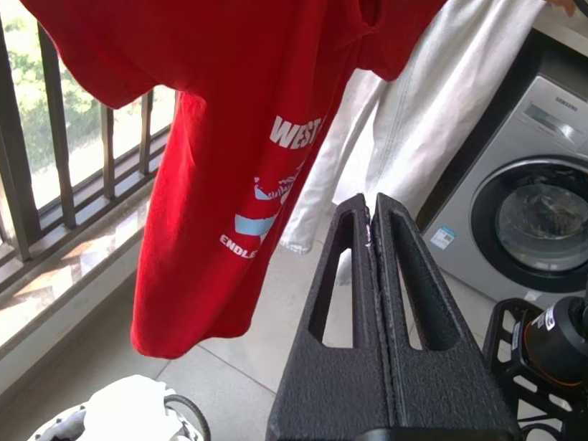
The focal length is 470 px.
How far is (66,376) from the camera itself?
1.20 metres

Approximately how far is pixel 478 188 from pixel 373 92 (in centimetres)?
77.0

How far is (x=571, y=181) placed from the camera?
4.089 ft

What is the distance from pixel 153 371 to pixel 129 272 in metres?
0.28

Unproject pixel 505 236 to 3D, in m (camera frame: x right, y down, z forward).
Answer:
(0.699, 0.053, 1.477)

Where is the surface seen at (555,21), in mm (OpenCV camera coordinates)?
(684, -522, 1160)

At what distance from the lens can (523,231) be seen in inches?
58.52

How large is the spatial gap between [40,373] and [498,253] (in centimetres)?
137.6

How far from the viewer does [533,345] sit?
20.46 inches

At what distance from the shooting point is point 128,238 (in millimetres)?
1207

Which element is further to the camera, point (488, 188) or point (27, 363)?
point (488, 188)

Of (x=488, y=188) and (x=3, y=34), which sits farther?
(x=488, y=188)

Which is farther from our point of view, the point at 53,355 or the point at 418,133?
the point at 53,355

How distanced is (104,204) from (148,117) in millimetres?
244

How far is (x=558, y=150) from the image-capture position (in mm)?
1253

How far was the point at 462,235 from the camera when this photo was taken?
1.56 m

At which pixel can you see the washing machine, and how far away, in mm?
(572,201), 1364 mm

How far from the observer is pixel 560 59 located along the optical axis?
1.27m
